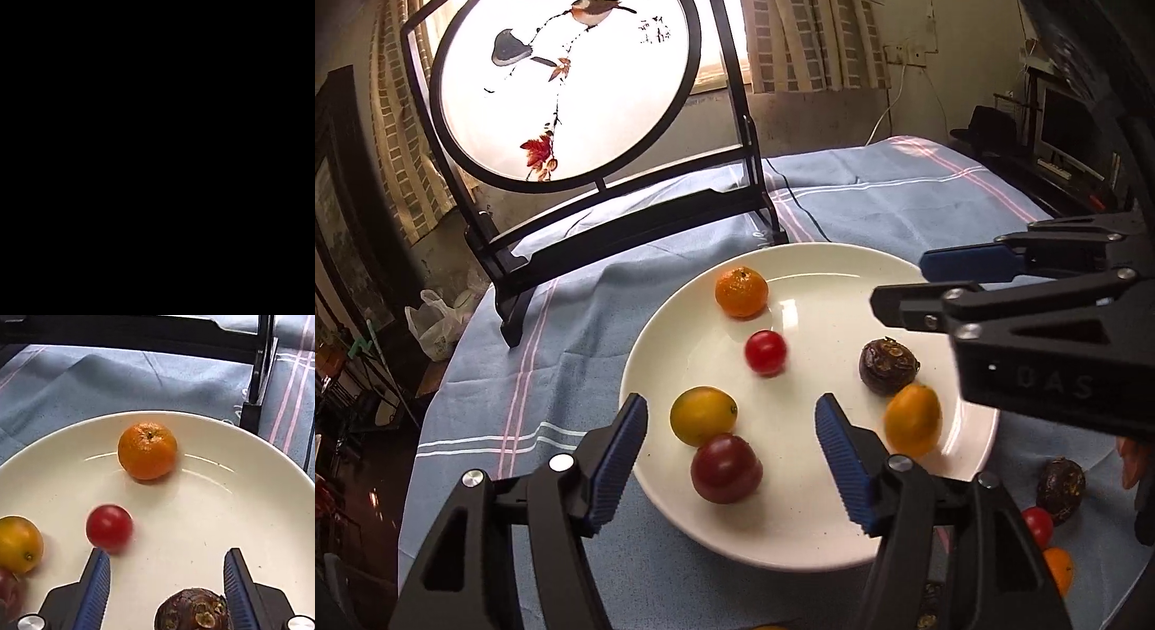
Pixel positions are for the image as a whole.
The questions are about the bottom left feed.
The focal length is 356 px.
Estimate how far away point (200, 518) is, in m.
0.240
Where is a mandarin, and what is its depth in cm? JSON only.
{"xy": [147, 449], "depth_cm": 24.8}
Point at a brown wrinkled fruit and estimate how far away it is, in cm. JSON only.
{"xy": [193, 624], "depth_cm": 16.8}
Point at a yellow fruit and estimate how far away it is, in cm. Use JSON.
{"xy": [14, 543], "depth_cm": 19.8}
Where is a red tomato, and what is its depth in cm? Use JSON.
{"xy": [110, 527], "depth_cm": 21.5}
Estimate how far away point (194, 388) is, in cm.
35.7
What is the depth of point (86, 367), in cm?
38.2
